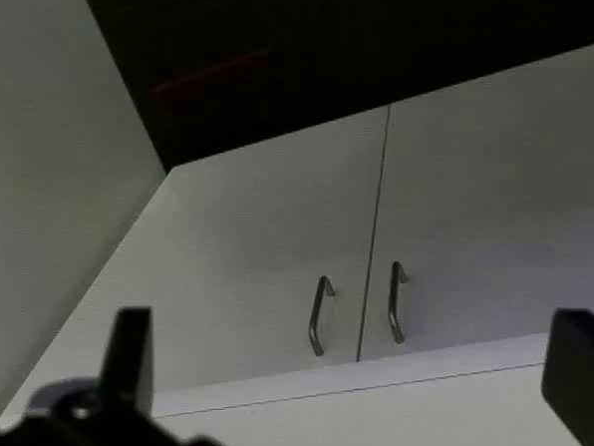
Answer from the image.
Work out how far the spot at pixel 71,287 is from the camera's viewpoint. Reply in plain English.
The spot at pixel 71,287 lies at roughly 104.9 centimeters from the camera.
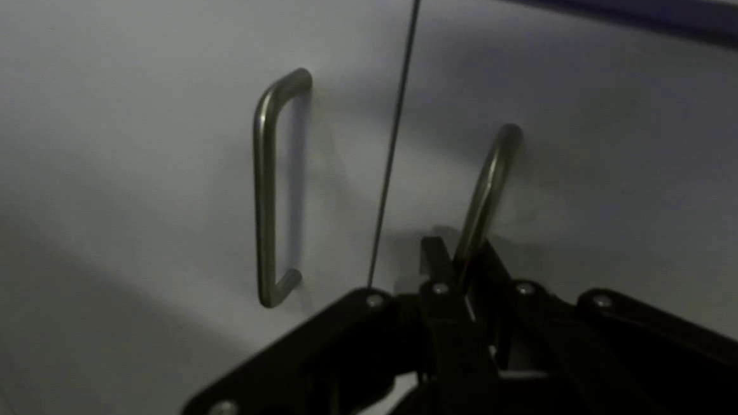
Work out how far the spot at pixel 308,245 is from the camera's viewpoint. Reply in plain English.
The spot at pixel 308,245 lies at roughly 22.7 centimeters from the camera.
